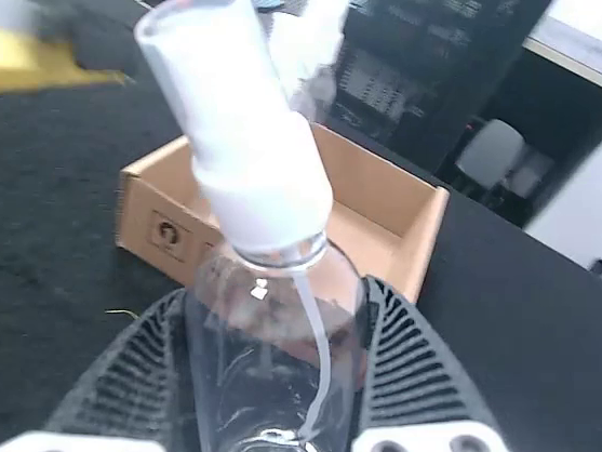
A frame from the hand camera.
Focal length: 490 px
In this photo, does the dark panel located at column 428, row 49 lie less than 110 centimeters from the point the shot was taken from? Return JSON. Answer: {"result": true}
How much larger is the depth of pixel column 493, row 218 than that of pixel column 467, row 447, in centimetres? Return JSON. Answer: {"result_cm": 36.0}
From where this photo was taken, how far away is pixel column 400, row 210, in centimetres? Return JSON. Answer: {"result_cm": 36.2}
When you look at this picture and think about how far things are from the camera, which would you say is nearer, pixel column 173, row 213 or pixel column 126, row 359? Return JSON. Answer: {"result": "pixel column 126, row 359"}
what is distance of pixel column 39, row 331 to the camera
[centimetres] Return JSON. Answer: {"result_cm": 22.4}
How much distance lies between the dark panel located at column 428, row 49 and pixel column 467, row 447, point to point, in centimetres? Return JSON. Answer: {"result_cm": 60.3}
